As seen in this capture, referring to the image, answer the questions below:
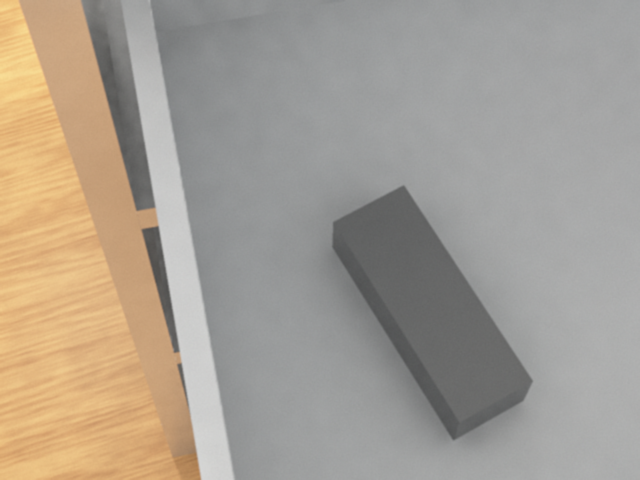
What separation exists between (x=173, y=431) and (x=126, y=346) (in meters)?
0.091

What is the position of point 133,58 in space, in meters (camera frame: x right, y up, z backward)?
(-0.054, 0.052, -0.414)

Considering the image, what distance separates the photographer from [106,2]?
555mm

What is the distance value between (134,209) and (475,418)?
0.473 feet

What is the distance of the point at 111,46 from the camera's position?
0.548 m

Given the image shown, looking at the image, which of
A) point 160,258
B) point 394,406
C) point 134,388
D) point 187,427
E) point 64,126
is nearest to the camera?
point 64,126

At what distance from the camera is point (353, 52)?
544 mm

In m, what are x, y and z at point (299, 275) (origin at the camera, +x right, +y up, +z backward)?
(-0.007, -0.013, -0.508)

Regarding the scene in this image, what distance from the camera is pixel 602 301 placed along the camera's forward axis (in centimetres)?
50.5

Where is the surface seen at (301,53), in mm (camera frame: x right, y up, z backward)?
(-7, 71, -544)

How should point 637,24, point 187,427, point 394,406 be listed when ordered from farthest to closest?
1. point 187,427
2. point 637,24
3. point 394,406

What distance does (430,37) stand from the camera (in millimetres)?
547

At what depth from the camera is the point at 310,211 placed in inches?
20.39

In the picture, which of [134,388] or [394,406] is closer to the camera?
[394,406]

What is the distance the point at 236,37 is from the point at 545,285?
0.493 ft

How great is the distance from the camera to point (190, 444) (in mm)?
809

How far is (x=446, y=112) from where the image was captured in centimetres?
53.4

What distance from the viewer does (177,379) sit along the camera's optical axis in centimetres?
70.1

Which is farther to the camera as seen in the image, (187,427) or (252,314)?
(187,427)

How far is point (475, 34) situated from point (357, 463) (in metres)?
0.173

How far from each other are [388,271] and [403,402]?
45 mm

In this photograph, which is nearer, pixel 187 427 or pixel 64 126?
pixel 64 126

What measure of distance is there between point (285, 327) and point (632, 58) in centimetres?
16.9
